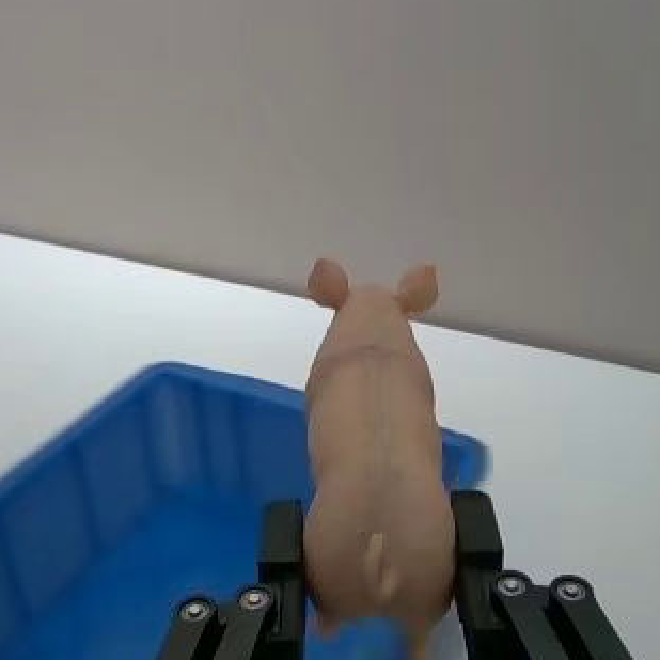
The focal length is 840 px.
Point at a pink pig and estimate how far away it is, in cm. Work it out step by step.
Pixel: (379, 524)
Opposite edges: (312, 466), (441, 466)
Span in the image = 441 − 312 = 129 px
Physical span ≈ 2.4 cm
Distance from the camera = focal length × physical span / span in the image = 840 × 2.4 / 129 = 15.6 cm
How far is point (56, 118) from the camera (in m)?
0.690
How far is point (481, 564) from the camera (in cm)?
15.0
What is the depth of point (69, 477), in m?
0.373
